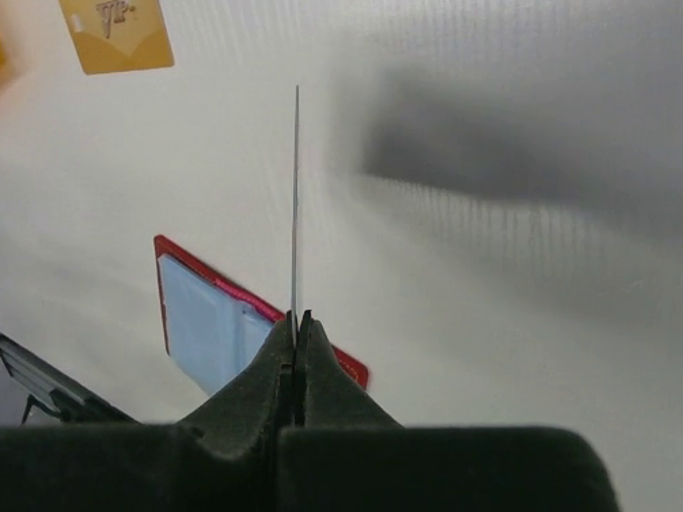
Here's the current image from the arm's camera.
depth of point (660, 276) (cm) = 15
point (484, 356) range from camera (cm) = 21
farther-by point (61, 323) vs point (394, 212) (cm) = 33
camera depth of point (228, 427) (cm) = 8
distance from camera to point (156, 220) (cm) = 32
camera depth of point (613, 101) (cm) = 14
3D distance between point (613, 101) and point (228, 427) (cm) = 13
